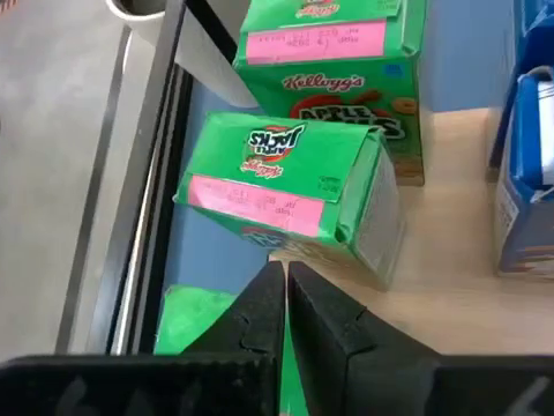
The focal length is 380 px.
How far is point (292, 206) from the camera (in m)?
0.123
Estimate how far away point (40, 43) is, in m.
2.339
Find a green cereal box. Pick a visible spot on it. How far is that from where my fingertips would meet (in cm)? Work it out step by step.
Where the fingertips would meet: at (286, 277), depth ≈ 11.0 cm
Green cereal box: at (326, 64), depth ≈ 13.9 cm
Forward = object depth − fingertip depth = 13.9 − 11.0 = 2.9 cm
Right of the fingertips ≈ 1.8 cm
Down from the fingertips ≈ -7.4 cm
Straight-line distance = √(forward² + right² + down²) = √(2.9² + 1.8² + (-7.4)²) = 8.1 cm
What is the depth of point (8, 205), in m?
1.975
